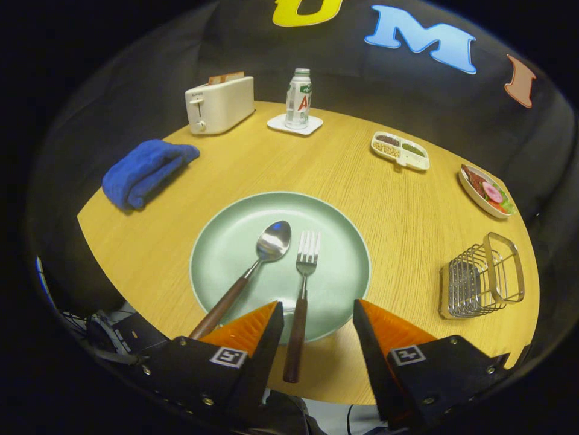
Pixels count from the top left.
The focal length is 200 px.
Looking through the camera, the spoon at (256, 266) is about 8.5 in away.
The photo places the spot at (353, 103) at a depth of 21.2 in.
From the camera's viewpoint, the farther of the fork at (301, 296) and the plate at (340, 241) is the plate.
